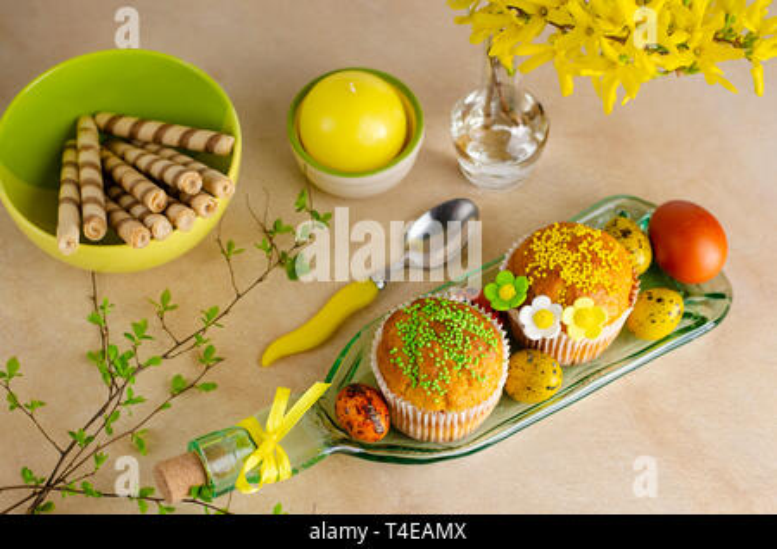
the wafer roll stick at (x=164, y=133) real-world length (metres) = 0.072
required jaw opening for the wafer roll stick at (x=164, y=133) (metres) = 0.011
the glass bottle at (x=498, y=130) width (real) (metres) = 0.053
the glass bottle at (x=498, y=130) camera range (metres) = 0.695
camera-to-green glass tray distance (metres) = 0.617
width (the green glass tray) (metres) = 0.079
